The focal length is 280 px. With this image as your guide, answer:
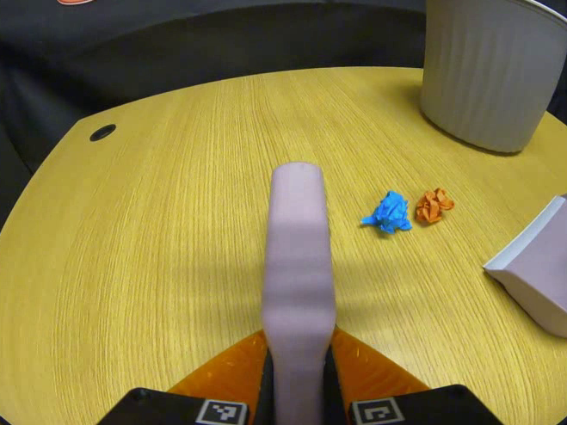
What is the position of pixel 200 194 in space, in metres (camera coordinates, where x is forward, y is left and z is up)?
(0.247, 0.078, 0.020)

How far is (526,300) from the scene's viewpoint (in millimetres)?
130

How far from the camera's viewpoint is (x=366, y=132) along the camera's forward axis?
11.44 inches

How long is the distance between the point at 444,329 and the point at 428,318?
0.59 inches

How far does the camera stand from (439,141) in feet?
0.894

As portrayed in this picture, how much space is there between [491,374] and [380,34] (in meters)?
0.634

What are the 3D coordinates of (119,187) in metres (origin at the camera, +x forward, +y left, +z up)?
(0.271, 0.186, 0.032)

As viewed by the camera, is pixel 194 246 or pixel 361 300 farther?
pixel 194 246

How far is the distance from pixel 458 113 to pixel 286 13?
38.2 centimetres

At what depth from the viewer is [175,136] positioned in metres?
0.328

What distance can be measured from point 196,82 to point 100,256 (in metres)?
0.431

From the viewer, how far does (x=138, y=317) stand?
16.9 cm

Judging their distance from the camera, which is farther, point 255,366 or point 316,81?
point 316,81

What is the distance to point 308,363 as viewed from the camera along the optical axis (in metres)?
0.106

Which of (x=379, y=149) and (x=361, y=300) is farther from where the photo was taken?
(x=379, y=149)

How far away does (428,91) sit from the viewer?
285mm

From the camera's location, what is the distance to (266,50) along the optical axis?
0.446m

